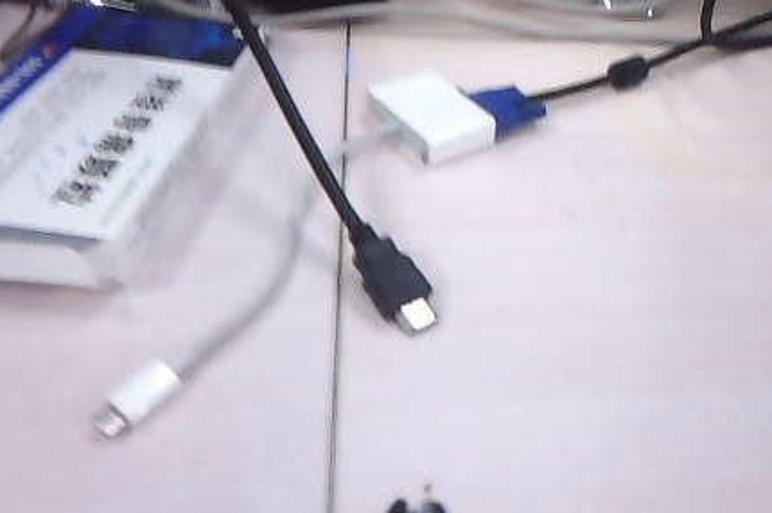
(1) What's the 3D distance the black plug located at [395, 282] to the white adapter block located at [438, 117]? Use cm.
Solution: 11.9cm.
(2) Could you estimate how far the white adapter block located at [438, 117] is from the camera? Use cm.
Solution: 39.1cm.
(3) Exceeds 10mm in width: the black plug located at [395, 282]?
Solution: Yes.
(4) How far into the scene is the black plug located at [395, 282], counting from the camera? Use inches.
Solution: 11.6in.
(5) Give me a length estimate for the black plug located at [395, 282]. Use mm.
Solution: 44mm.
